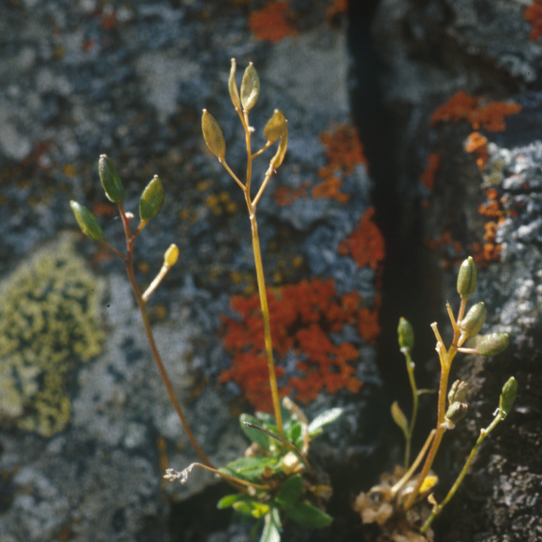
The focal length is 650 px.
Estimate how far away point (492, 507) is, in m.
0.085
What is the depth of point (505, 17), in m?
0.103
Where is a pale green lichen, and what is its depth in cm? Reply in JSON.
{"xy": [37, 338], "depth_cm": 10.9}
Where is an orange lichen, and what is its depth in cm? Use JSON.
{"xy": [296, 341], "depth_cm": 10.3}
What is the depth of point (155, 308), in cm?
10.7
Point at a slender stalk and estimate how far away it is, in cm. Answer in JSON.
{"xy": [150, 335], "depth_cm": 7.9}
